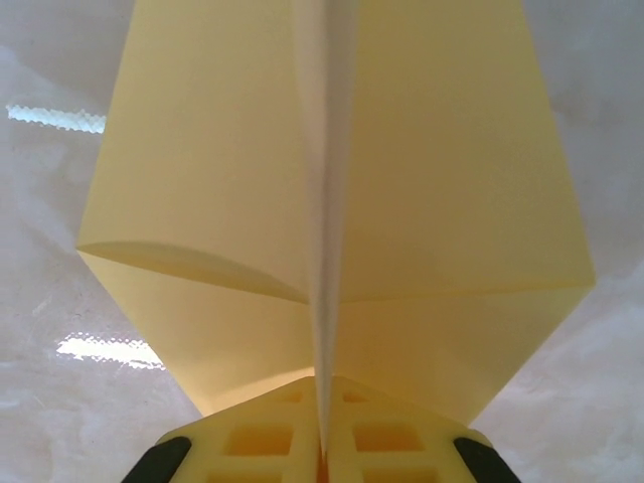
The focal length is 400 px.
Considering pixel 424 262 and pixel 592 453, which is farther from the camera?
pixel 592 453

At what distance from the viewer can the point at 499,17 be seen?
0.08 metres

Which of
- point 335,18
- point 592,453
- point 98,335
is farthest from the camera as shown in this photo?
point 592,453

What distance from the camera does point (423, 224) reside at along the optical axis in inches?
3.07

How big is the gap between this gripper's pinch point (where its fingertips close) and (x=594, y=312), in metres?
0.07

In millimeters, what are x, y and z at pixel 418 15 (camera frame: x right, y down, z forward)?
(19, -45, 76)

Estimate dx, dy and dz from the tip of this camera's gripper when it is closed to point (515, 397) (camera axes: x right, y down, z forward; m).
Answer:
(0.054, 0.008, 0.018)

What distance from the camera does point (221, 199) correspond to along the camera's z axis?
0.08 m

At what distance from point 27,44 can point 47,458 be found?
4.23 inches

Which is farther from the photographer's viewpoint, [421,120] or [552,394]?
[552,394]

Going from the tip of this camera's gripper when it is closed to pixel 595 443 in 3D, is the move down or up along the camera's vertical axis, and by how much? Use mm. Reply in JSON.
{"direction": "down", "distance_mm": 25}

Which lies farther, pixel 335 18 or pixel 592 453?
pixel 592 453

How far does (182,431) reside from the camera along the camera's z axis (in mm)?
67

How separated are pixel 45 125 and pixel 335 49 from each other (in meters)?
0.06

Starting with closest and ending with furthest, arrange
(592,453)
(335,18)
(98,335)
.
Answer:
(335,18)
(98,335)
(592,453)

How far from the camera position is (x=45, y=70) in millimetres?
78

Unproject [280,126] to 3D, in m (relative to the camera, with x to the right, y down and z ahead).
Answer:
(-0.008, -0.023, 0.077)

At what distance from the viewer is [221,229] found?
77mm

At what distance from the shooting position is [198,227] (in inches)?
3.02

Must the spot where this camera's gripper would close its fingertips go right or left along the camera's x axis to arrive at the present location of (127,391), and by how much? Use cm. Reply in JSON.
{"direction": "left", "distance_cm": 5.3}

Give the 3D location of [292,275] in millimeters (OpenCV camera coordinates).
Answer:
(-6, 6, 77)

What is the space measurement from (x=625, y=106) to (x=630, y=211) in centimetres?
2.5

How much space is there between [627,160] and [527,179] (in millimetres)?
30

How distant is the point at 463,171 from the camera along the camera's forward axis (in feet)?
0.26

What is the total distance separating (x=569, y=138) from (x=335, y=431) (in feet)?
0.26

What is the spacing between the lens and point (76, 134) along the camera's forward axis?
83 mm
